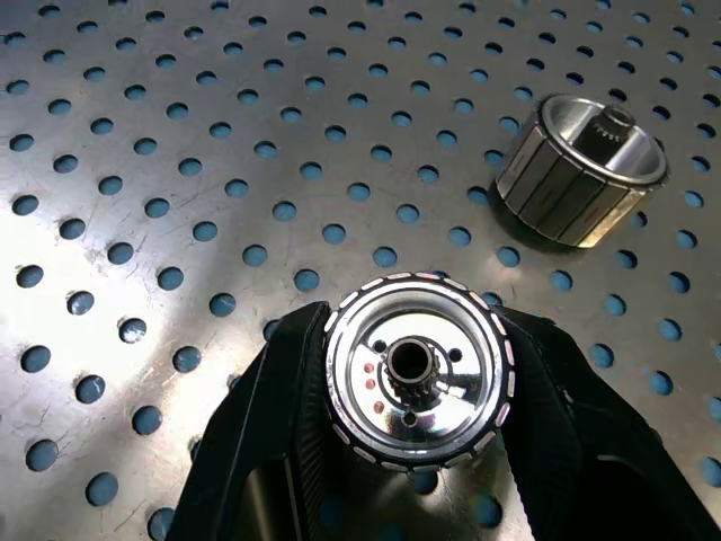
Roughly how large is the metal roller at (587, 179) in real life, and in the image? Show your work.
Real size ≈ 3.5 cm
Edge pixels: (527, 119), (623, 216)
Size in pixels = √((623 − 527)² + (216 − 119)²) = 136 px
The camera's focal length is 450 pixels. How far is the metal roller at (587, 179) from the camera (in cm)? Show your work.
Distance from the camera = focal length × real size / size in pixels = 450 × 3.5 / 136 = 11.6 cm
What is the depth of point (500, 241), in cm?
12.8
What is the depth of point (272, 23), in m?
0.158
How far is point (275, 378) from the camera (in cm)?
7.3
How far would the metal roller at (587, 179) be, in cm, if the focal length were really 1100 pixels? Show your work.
Distance from the camera = focal length × real size / size in pixels = 1100 × 3.5 / 136 = 28.3 cm
